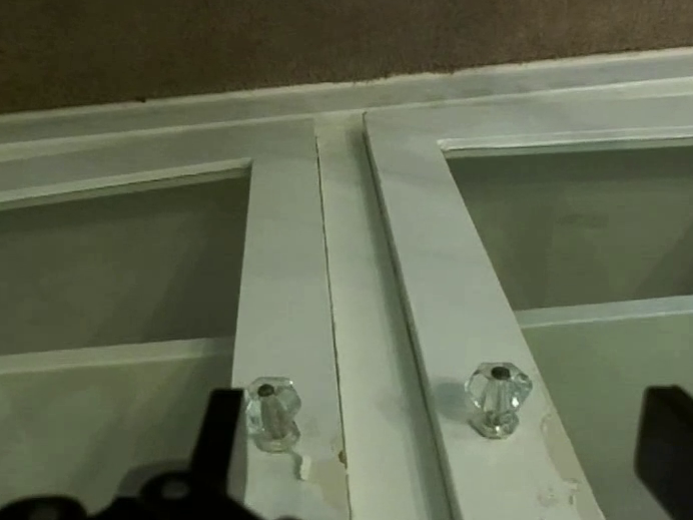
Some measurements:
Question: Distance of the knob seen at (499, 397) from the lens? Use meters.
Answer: It's about 0.337 meters away.

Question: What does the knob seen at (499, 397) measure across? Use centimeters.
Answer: About 2.7 centimeters, judging by the image.

